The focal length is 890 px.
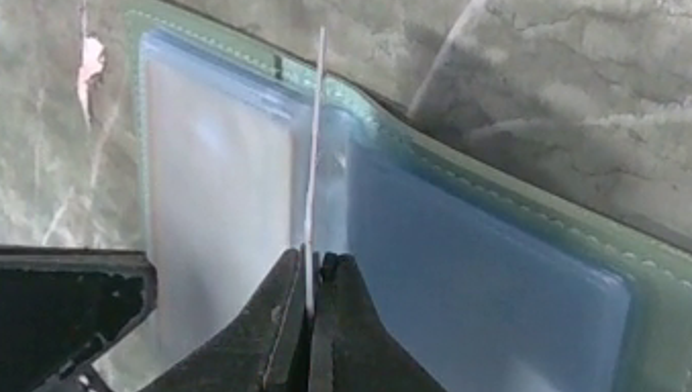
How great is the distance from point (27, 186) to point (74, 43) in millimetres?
85

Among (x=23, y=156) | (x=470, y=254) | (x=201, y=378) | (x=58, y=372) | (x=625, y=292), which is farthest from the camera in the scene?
(x=23, y=156)

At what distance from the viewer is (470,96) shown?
0.498ft

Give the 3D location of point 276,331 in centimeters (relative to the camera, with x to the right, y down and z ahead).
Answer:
(-0.8, 1.6, 10.5)

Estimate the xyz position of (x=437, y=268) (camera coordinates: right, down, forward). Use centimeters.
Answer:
(1.6, 1.3, 16.0)

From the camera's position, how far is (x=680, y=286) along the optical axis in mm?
128

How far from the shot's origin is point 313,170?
175mm

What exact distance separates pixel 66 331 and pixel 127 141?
6.7 centimetres

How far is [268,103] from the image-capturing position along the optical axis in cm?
17.6

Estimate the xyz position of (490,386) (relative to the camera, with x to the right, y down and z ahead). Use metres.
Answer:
(0.026, 0.034, 0.158)

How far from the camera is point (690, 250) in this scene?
0.423 feet

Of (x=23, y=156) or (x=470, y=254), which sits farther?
(x=23, y=156)

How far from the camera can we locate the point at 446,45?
15.2 cm

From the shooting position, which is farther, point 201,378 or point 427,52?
point 427,52

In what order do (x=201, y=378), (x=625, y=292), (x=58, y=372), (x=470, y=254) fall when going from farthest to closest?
(x=58, y=372), (x=470, y=254), (x=625, y=292), (x=201, y=378)

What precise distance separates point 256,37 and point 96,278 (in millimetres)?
68

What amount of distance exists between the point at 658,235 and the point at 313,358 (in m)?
0.062

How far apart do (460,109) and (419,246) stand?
2.6 centimetres

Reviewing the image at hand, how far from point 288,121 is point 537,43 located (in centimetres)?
5.5

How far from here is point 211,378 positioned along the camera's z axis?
0.295 ft

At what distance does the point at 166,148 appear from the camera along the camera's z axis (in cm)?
21.1

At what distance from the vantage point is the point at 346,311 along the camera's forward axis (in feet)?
0.371
